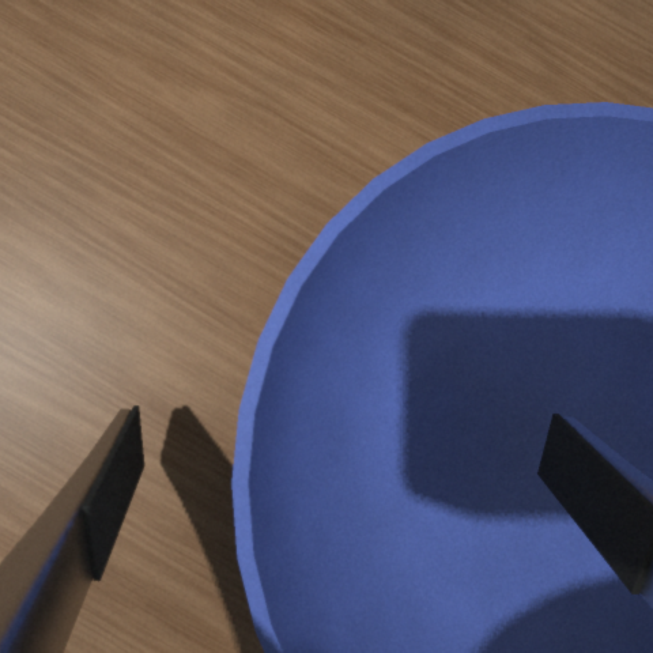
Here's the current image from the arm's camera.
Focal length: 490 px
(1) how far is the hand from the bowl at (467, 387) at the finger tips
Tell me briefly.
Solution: 3.7 cm from the fingertips.
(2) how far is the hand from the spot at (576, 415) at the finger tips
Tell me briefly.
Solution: 6.2 cm from the fingertips.
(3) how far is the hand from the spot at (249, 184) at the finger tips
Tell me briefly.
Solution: 6.7 cm from the fingertips.
